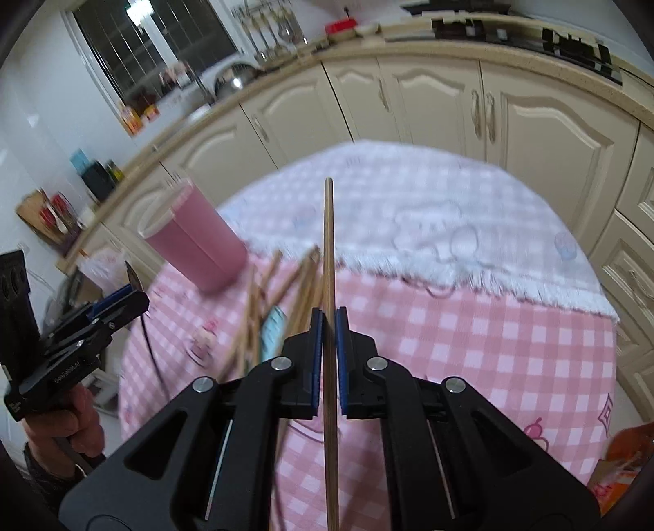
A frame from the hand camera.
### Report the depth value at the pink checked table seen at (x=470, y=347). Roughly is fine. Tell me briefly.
The pink checked table seen at (x=470, y=347) has a depth from the camera of 143 mm.

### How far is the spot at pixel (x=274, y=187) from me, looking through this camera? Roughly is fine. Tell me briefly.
Along the camera's viewing axis, the spot at pixel (x=274, y=187) is 360 mm out.

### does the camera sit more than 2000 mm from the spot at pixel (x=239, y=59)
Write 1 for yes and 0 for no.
0

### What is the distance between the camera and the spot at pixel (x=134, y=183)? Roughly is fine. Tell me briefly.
The z-distance from the camera to the spot at pixel (x=134, y=183) is 834 mm.

